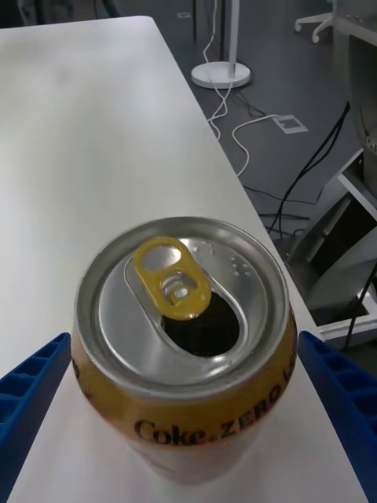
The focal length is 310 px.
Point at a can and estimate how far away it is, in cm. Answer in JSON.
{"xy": [184, 346], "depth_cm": 7.4}
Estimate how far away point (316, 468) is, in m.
0.16
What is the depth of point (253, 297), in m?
0.08
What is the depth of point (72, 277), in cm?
24.6
